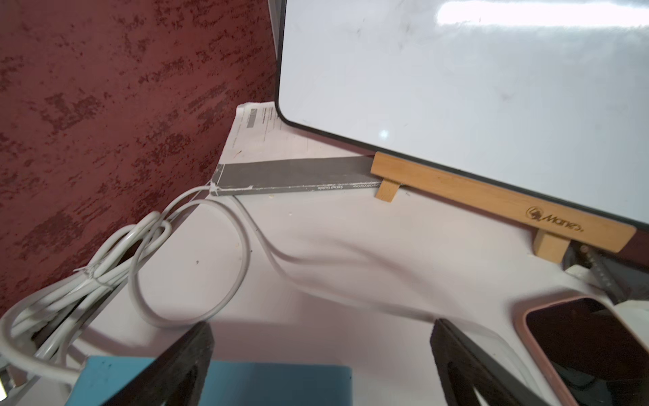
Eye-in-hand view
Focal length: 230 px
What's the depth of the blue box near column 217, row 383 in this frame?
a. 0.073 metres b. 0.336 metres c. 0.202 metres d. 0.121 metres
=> d
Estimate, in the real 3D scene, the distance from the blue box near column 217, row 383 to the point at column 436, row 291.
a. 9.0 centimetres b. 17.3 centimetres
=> b
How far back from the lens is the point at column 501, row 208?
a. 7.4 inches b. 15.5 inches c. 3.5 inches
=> a
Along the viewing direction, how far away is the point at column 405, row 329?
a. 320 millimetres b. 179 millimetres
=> b
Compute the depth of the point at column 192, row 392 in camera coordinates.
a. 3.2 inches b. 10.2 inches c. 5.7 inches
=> a
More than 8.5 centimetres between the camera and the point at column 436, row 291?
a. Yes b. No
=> a
